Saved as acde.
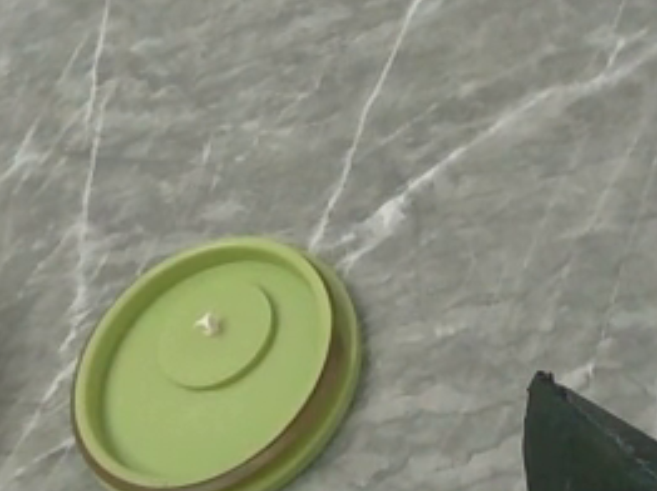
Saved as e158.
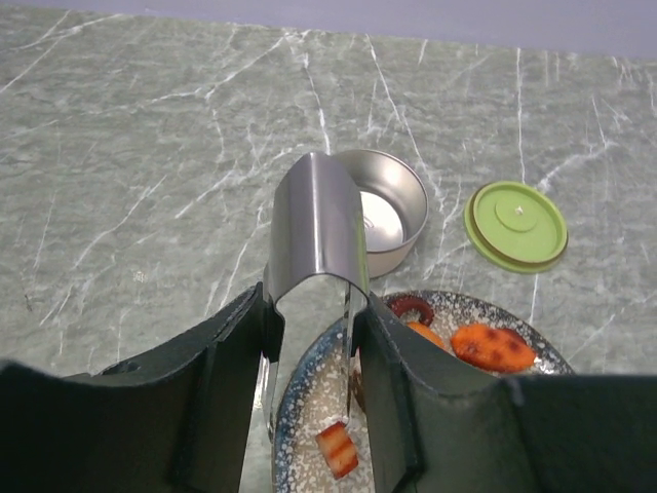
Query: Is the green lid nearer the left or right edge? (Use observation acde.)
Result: Left
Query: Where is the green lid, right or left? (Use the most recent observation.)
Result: Right
